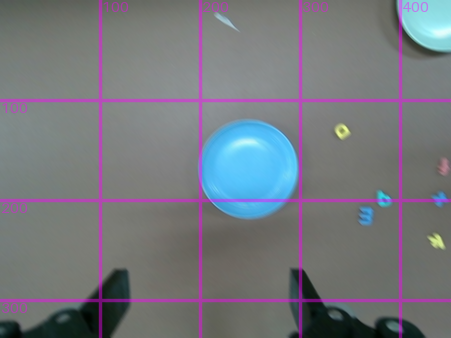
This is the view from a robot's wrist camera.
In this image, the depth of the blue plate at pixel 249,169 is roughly fifty-seven centimetres.
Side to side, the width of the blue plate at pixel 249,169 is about twenty centimetres.
